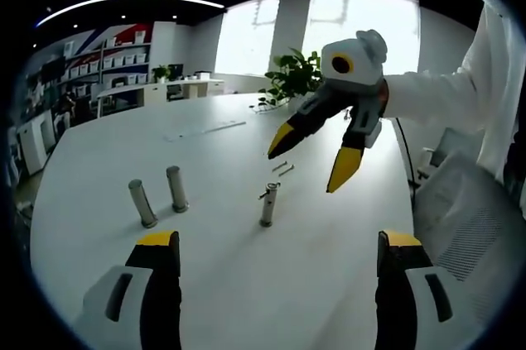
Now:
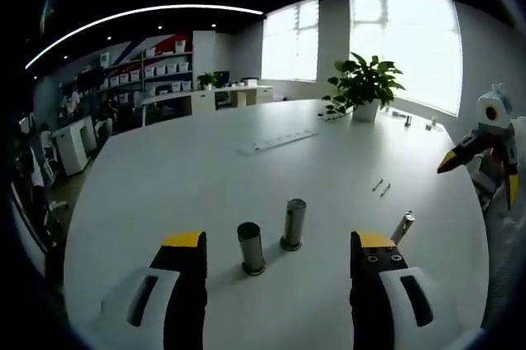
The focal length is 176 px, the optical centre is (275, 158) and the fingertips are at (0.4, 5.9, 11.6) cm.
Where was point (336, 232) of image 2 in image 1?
[224, 202]
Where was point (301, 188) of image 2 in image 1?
[207, 167]
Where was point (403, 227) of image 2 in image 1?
[266, 197]
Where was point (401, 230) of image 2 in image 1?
[266, 199]
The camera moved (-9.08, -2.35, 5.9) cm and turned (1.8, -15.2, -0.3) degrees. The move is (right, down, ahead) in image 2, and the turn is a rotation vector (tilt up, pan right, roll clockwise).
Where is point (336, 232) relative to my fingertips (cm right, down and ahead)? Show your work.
Same point in image 1: (224, 202)
Lens distortion: too large to triangulate
Depth by eye ≈ 20.7 cm
Right of the camera ≈ 8.1 cm
Down from the camera ≈ 9.8 cm
From the fingertips = (right, down, depth) − fingertips = (8.1, 9.8, 20.7) − (0.4, 5.9, 11.6) = (7.7, 3.9, 9.1) cm
Between the fingers? no
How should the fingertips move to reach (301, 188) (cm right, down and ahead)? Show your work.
Same point in image 1: (207, 167)
Lens distortion: too large to triangulate
Depth by eye ≈ 29.9 cm
Right of the camera ≈ 4.6 cm
Down from the camera ≈ 5.2 cm
From the fingertips = (right, down, depth) − fingertips = (4.6, 5.2, 29.9) − (0.4, 5.9, 11.6) = (4.2, -0.7, 18.3) cm
Between the fingers? no
